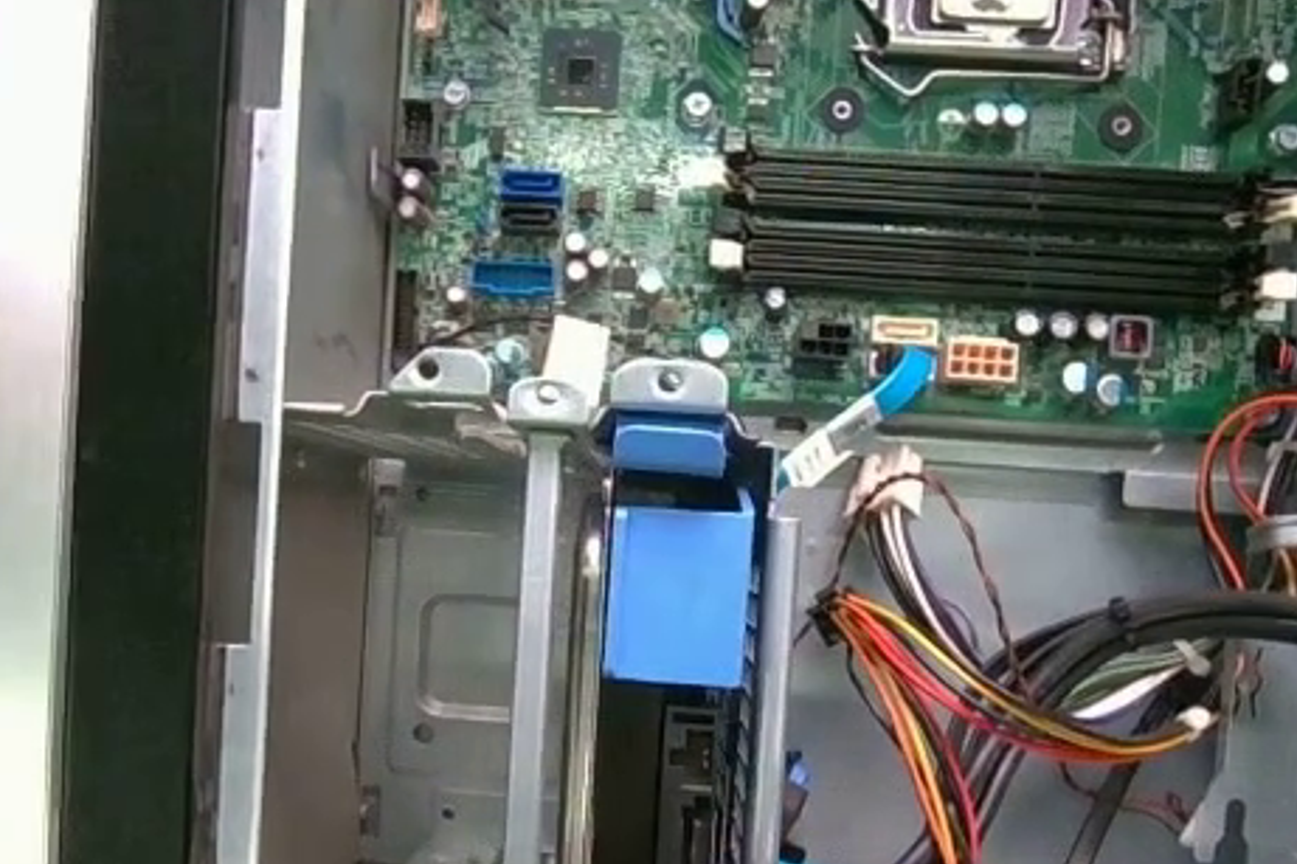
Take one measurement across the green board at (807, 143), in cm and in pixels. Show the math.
True span ~ 22.7 cm
Edges: (443, 143), (1270, 143)
Span in pixels = 1270 - 443 = 827 px
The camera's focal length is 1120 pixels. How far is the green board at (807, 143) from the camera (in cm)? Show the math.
Depth = focal length * true span / span in pixels = 1120 * 22.7 / 827 = 30.7 cm
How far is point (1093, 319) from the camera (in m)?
0.294
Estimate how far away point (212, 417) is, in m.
0.156
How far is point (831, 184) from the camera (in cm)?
30.0
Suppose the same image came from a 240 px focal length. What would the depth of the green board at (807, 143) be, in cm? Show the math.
Depth = focal length * true span / span in pixels = 240 * 22.7 / 827 = 6.6 cm
